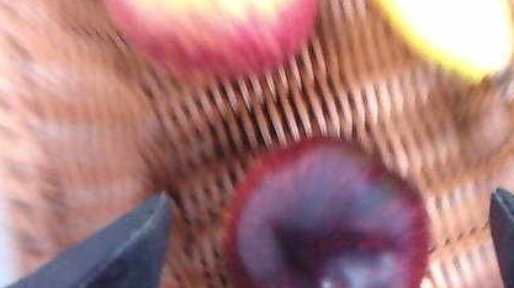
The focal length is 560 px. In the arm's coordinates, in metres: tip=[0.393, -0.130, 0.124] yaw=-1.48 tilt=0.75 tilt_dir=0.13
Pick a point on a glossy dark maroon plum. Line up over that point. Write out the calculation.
Glossy dark maroon plum: at (327, 235)
Where the gripper would land: (340, 222)
Offset right in the picture ≈ -0.003 m
Offset up in the picture ≈ -0.004 m
Picture right, in the arm's axes = (cos(yaw), sin(yaw)) = (cos(-1.48), sin(-1.48)) = (0.091, -0.996)
Picture up, in the arm's axes = (-sin(yaw), cos(yaw)) = (0.996, 0.091)
Move = offset right × picture right + offset up × picture up = -0.003 × (0.091, -0.996) + (-0.004) × (0.996, 0.091) = (-0.004, 0.003) m
New position = tip + move = (0.393, -0.130) + (-0.004, 0.003) = (0.389, -0.127) m
Length of the move = √((-0.004)² + 0.003²) = 0.005 m
Lined up to begin with (within 0.02 m)? 0.005 < 0.02, so yes
